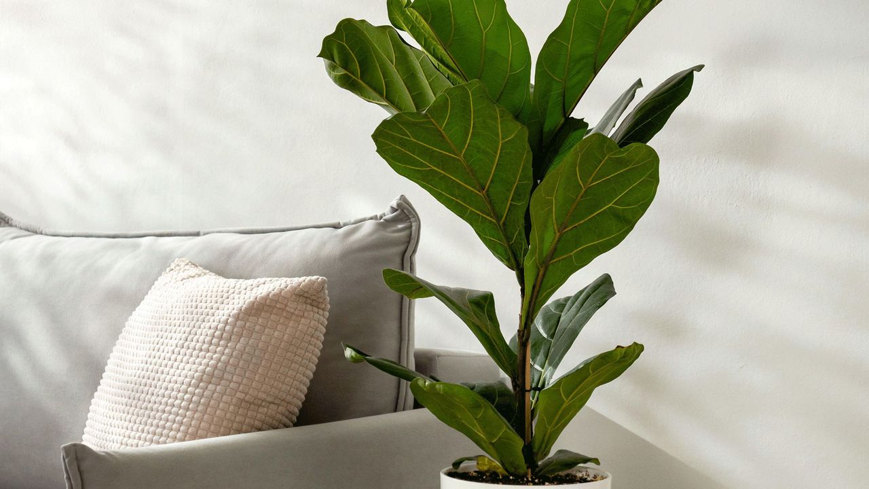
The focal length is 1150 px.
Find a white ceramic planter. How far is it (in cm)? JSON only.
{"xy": [481, 485], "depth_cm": 147.9}
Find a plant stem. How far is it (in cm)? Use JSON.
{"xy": [525, 386], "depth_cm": 157.5}
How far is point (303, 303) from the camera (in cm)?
181.0
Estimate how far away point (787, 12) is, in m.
1.826
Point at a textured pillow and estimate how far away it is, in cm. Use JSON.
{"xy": [210, 358], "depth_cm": 177.8}
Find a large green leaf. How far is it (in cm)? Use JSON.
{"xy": [468, 163], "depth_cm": 143.6}
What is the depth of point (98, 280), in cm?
217.8
